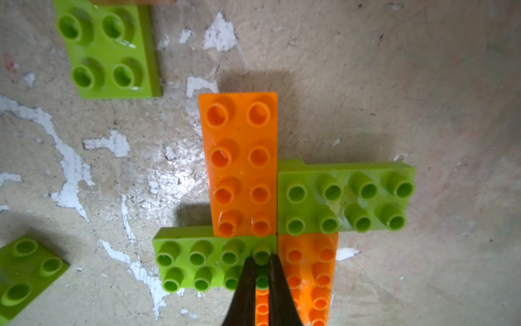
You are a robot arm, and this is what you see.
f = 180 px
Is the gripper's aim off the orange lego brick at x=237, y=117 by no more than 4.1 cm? No
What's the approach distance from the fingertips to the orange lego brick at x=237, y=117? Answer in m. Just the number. 0.01
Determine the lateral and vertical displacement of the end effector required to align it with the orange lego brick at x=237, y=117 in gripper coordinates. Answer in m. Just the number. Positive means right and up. -0.01, 0.07
